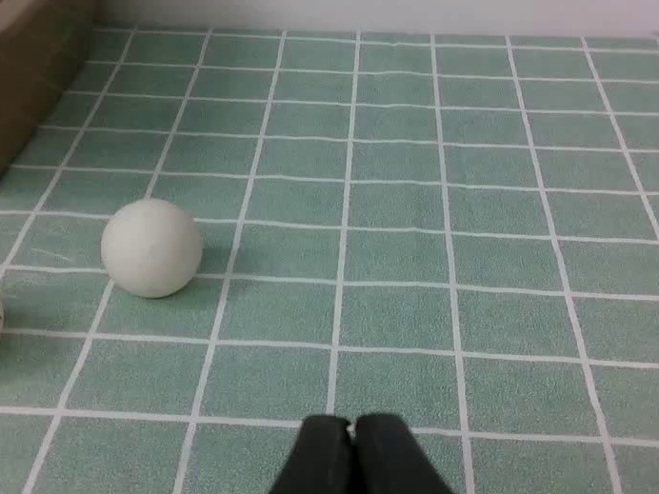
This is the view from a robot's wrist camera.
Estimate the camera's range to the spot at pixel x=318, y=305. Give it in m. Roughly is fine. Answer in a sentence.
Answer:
In this image, the depth of the spot at pixel x=318, y=305 is roughly 0.35 m.
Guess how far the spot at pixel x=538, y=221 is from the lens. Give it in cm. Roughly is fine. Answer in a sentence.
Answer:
The spot at pixel x=538, y=221 appears at a camera distance of 40 cm.
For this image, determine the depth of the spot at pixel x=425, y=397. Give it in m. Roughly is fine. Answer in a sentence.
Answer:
The spot at pixel x=425, y=397 sits 0.31 m from the camera.
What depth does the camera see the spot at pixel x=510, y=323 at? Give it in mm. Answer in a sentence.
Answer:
From the lens, the spot at pixel x=510, y=323 is about 347 mm away.
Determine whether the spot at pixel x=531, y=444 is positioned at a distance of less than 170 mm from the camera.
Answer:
no
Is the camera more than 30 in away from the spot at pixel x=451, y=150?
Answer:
no
